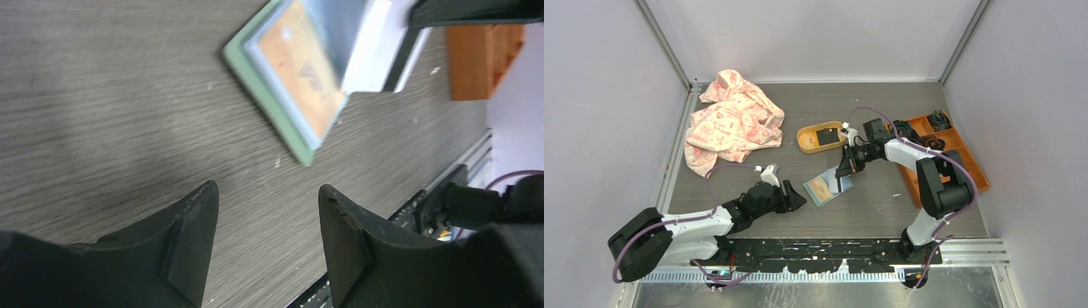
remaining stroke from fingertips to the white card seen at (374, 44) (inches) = 3.9
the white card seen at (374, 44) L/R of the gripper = right
